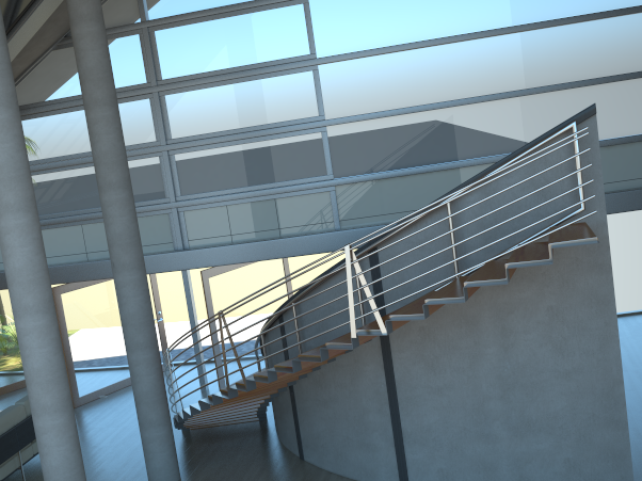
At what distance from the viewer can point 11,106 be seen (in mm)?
8106

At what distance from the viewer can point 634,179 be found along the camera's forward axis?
45.9ft

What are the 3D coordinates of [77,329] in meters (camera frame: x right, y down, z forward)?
(-3.91, 1.42, 14.92)

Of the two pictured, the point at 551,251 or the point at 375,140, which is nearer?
the point at 551,251

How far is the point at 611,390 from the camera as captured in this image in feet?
28.7

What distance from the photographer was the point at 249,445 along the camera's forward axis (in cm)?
1186

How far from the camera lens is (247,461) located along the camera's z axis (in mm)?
11268

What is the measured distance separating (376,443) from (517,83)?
20.6ft

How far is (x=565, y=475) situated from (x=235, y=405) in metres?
3.84

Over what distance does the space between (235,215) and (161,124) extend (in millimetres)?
1789

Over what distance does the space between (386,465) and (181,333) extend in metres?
10.3

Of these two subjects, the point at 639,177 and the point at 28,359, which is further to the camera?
the point at 639,177

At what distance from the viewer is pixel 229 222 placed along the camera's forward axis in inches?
566

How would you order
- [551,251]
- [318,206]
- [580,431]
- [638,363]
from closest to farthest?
[551,251] → [580,431] → [638,363] → [318,206]

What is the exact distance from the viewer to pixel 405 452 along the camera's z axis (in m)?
9.66

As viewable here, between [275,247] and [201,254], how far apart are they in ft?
3.80

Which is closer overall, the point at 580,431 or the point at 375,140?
the point at 580,431

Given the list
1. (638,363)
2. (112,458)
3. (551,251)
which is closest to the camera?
(551,251)

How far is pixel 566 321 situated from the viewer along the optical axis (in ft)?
28.7

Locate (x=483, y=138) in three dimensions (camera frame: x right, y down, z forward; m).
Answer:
(2.34, -1.48, 13.95)

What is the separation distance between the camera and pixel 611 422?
880 centimetres

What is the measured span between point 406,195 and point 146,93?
4.21 metres

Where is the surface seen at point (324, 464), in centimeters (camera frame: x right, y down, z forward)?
(4, 252, 1063)
